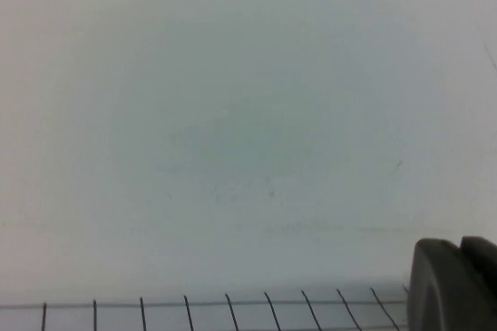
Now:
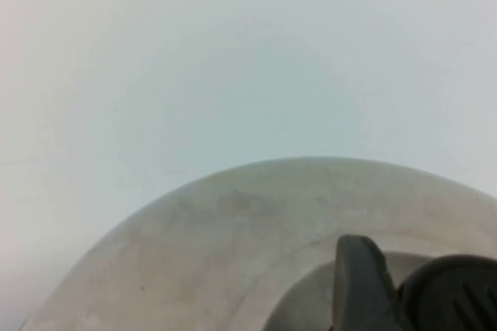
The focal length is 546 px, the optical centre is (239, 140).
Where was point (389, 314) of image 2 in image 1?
on the gripper
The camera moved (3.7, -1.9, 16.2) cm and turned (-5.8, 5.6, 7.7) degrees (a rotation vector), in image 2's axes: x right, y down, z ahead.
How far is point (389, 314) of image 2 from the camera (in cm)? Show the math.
Same point in image 1: it moves with the camera, so can't triangulate
Depth ≈ 8.1 cm
